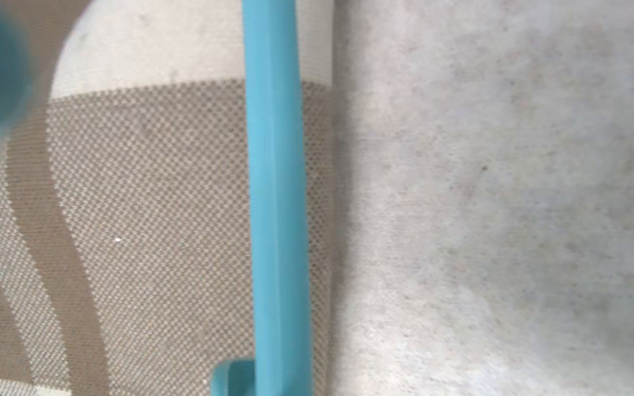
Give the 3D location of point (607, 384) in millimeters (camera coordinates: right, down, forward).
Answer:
(85, 52, 128)

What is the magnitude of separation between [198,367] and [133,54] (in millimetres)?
99

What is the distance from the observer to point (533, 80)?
0.460 feet

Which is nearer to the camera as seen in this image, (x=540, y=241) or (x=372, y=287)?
(x=540, y=241)

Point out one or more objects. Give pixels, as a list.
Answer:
- teal hanger (272, 134)

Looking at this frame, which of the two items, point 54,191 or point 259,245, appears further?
point 54,191

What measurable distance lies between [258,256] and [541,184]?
101 mm

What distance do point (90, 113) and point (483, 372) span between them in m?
0.155

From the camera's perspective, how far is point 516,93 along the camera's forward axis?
0.142 metres

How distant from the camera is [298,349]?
0.238 feet

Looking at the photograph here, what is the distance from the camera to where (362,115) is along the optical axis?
162mm

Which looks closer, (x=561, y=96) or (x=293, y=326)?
(x=293, y=326)

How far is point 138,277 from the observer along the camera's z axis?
145 mm

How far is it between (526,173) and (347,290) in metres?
0.070

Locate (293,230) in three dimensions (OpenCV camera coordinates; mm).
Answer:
(-4, 6, 75)

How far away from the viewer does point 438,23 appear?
0.501 ft

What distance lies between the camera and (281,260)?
7.4 centimetres

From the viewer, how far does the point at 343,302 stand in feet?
0.537
